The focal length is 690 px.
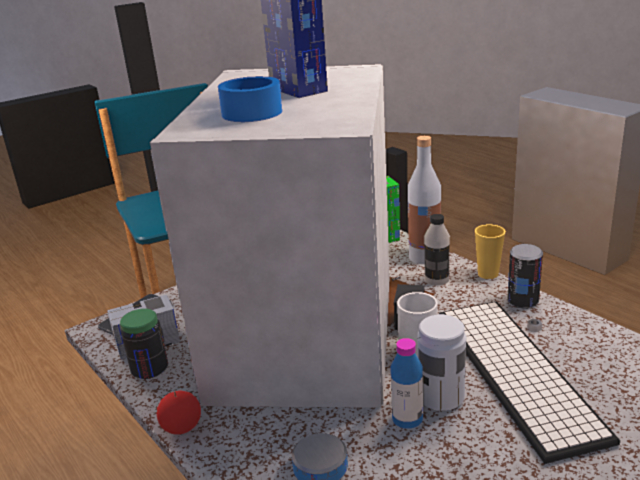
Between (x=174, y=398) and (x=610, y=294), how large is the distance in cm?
206.7

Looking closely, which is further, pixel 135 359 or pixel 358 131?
pixel 135 359

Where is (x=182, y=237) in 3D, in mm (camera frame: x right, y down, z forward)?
(-212, -4, 1069)

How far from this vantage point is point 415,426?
1.127m

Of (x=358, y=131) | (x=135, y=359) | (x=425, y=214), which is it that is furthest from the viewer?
(x=425, y=214)

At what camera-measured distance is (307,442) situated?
1068 mm

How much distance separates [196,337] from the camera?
1153 mm

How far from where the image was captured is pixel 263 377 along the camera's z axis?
117.5 centimetres

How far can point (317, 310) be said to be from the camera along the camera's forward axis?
110.2 centimetres

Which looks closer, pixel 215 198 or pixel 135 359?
pixel 215 198

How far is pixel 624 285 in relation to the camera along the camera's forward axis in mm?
2720

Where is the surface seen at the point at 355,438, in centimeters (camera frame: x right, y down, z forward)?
(5.8, 32.4, 111.7)

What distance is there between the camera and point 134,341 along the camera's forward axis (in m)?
1.260

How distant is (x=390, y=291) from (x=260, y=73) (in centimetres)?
54.5

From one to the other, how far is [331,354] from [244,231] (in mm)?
258

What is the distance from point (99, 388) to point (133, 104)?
103.3 centimetres

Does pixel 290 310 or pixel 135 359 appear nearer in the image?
pixel 290 310

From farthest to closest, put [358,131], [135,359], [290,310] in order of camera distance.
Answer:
[135,359]
[290,310]
[358,131]

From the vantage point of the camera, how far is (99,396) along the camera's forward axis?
7.718 ft

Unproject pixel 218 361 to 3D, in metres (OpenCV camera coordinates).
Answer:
(-0.172, 0.206, 1.170)

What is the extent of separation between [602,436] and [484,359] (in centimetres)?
25.6

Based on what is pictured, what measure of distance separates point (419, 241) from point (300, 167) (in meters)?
0.665

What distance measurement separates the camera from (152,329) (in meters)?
1.270
